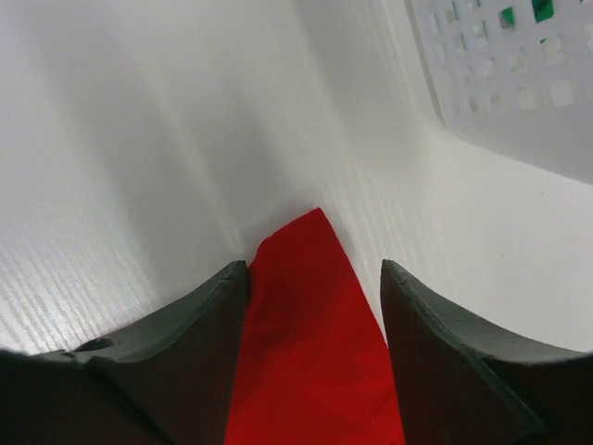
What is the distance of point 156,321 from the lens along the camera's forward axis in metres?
0.090

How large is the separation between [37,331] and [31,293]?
1.3cm

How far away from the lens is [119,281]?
142 millimetres

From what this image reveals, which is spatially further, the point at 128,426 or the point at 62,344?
the point at 62,344

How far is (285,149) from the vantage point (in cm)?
15.5

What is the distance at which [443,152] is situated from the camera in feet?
0.583

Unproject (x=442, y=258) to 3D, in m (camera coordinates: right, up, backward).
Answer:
(0.068, -0.017, -0.184)

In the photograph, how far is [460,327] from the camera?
0.266ft

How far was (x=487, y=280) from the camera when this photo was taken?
194 millimetres

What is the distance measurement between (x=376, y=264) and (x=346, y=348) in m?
0.038

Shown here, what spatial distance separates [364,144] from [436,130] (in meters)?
0.037

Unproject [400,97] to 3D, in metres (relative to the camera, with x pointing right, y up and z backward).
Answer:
(0.045, 0.053, -0.168)

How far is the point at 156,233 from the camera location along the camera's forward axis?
5.67 inches

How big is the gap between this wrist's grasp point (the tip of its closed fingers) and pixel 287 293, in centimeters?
1.8

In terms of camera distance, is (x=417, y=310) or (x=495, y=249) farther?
(x=495, y=249)

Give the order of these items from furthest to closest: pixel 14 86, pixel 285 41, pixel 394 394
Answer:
1. pixel 394 394
2. pixel 285 41
3. pixel 14 86

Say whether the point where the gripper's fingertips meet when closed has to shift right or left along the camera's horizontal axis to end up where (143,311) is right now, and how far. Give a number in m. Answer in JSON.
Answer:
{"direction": "left", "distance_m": 0.061}

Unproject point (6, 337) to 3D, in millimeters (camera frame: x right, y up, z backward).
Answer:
(-94, -37, -133)

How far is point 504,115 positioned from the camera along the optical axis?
122mm

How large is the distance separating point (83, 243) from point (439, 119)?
0.492ft

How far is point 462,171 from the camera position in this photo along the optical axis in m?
0.182

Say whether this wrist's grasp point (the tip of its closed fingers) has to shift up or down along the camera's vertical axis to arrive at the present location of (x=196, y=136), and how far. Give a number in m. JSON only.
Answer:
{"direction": "up", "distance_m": 0.048}

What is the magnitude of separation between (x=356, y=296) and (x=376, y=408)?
0.183 feet

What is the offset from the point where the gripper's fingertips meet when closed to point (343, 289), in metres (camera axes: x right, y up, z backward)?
(0.013, -0.010, -0.018)

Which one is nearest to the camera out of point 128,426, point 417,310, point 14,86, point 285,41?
point 128,426
